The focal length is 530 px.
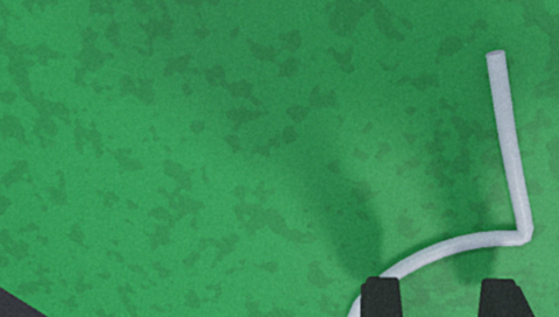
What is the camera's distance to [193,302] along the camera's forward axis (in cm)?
18.6

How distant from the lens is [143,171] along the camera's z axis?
0.170m

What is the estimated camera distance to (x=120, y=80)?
0.160 meters

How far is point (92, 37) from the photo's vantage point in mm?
157

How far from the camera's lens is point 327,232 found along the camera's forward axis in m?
0.167

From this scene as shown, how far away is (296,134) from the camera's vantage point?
15.7cm

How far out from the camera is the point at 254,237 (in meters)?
0.172

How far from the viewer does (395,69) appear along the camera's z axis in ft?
0.475

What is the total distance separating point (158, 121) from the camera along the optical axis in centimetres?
16.3
